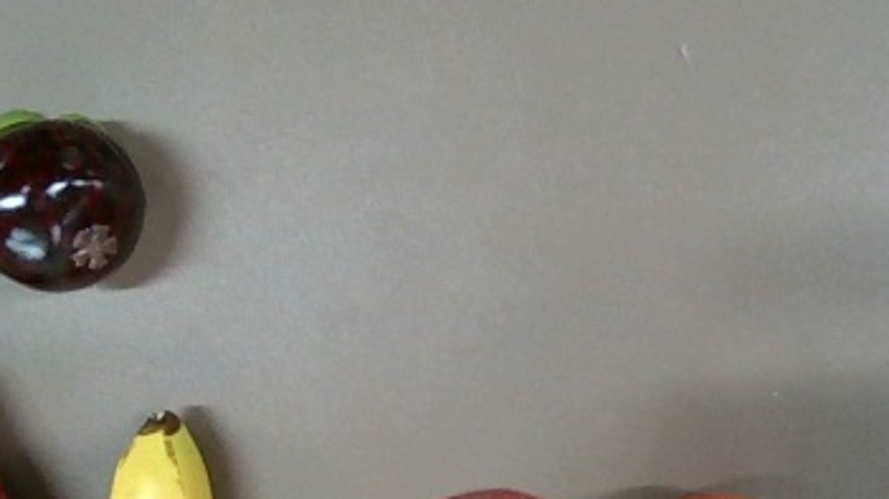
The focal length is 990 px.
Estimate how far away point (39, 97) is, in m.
0.374
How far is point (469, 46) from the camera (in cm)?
36.8
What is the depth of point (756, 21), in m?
0.364
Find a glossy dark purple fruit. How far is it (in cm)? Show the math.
Position in the image: (49, 196)
Opposite edges: (15, 277), (92, 123)
Size in the image = √((92 - 15)² + (277 - 123)²) = 172 px
Real size ≈ 6.0 cm
Depth = focal length · real size / size in the image = 990 · 6.0 / 172 = 34.5 cm
